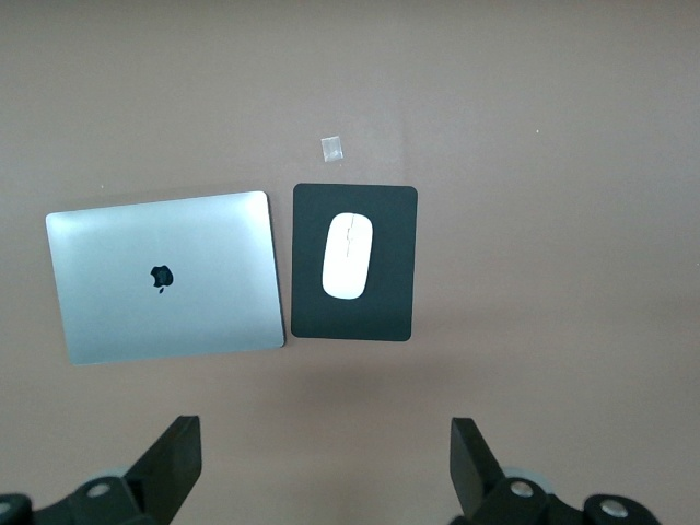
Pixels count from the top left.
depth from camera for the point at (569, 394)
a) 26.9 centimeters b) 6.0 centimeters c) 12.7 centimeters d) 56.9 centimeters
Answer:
d
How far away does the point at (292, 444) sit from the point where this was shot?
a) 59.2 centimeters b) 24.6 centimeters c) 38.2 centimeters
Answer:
a
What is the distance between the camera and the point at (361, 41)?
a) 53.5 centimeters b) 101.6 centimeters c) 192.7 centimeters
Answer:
a
